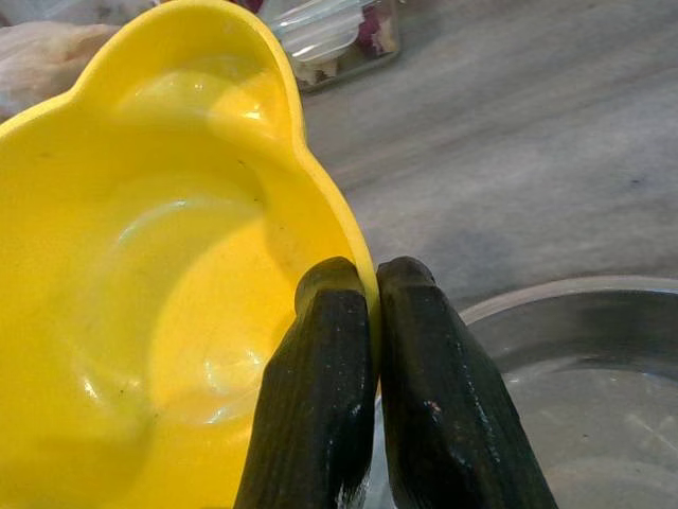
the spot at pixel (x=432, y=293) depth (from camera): 3.0 inches.
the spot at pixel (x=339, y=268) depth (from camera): 3.3 inches.
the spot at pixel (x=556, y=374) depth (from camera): 5.3 inches.
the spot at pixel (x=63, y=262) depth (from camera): 5.2 inches.
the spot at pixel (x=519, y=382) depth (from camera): 5.5 inches.
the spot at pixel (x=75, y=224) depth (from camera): 5.2 inches.
